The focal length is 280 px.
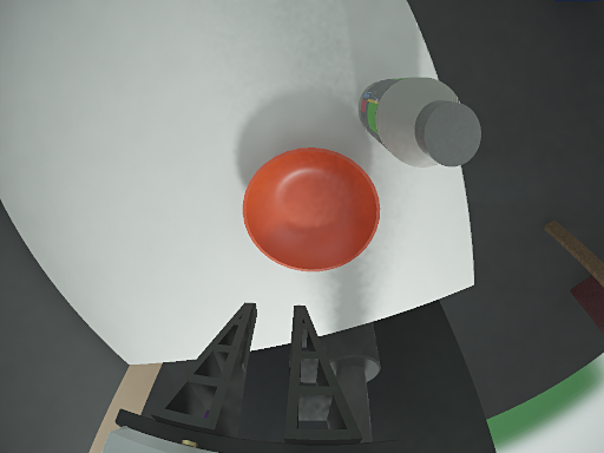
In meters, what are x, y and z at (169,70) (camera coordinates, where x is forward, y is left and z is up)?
(0.200, 0.119, 0.140)

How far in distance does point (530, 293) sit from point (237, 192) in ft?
7.175

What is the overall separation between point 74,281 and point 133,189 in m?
0.247

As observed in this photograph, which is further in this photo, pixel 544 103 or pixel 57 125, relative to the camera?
pixel 544 103

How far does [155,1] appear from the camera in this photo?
0.545 ft

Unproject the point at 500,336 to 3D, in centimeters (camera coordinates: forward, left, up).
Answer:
(171.8, -162.4, -90.1)

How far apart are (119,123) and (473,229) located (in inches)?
60.09

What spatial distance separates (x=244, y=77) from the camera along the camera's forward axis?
0.205m

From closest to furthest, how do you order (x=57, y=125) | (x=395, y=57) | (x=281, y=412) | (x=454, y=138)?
(x=454, y=138) → (x=395, y=57) → (x=57, y=125) → (x=281, y=412)

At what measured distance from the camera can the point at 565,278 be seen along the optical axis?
56.12 inches

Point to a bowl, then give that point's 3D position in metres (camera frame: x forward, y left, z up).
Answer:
(310, 209), at (0.256, -0.008, 0.016)

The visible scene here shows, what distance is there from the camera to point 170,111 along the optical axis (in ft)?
0.719

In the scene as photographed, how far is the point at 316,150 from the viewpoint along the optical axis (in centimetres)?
20.4

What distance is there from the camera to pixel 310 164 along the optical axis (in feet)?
0.758

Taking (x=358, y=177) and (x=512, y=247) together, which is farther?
(x=512, y=247)

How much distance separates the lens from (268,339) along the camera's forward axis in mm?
358

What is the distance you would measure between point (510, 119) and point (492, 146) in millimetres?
173

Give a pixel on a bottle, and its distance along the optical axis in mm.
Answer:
[411,122], 120 mm

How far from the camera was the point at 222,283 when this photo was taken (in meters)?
0.312
